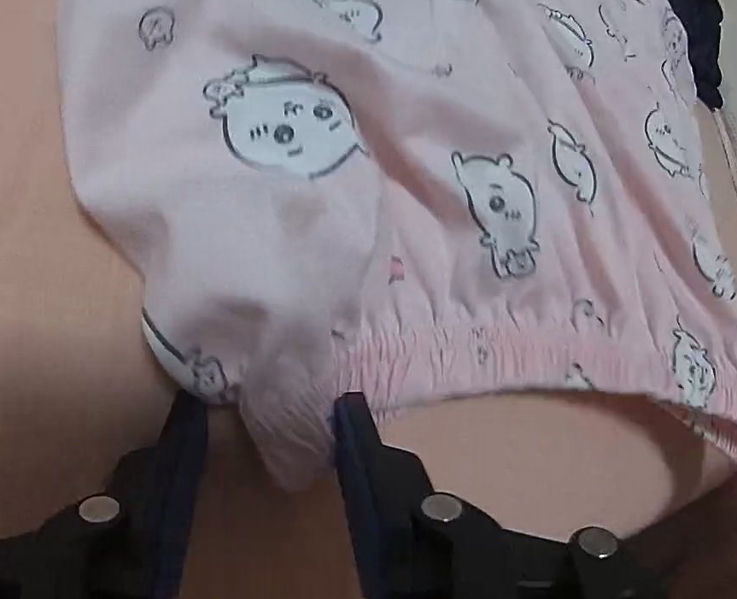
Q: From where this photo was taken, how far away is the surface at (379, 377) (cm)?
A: 12.3 centimeters
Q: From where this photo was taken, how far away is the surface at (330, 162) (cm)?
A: 11.7 centimeters
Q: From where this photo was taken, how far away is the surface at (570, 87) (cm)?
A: 18.0 centimeters
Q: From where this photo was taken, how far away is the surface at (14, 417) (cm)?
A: 9.0 centimeters
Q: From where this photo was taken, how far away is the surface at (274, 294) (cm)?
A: 10.4 centimeters
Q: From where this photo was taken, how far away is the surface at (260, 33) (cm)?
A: 11.5 centimeters
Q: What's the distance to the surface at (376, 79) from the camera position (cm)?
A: 12.7 centimeters
